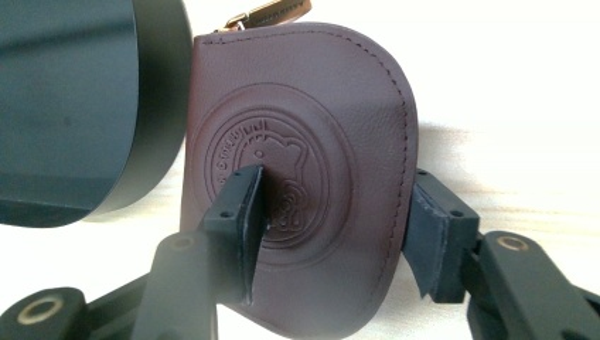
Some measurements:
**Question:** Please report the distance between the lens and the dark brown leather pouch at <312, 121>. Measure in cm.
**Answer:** 9.6 centimetres from the camera.

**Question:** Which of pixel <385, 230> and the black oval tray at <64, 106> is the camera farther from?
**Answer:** The black oval tray at <64, 106> is the farther one.

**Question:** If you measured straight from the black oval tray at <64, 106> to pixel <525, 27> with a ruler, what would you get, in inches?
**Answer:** It's about 8.3 inches.

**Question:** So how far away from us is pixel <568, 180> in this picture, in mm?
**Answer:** Maybe 99 millimetres.

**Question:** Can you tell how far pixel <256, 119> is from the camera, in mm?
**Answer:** Looks like 102 millimetres.

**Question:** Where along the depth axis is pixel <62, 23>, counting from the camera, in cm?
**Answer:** 15.7 centimetres or so.

